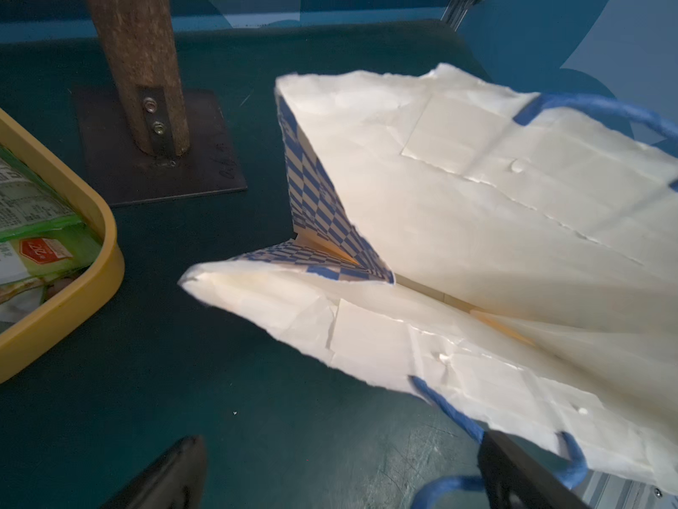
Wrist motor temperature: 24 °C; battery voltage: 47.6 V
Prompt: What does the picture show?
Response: An open paper bag with blue cord handles lies on a dark green surface, near a yellow tray of green packets and a wooden post on a metal plate.

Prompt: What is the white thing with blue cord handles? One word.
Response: Bag

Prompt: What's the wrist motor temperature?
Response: It's 24 °C.

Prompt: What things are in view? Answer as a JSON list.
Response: ["paper bag", "yellow tray", "green packets", "wooden post", "metal base plate", "gripper fingers"]

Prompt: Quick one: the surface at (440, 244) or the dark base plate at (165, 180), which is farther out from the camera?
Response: The dark base plate at (165, 180)

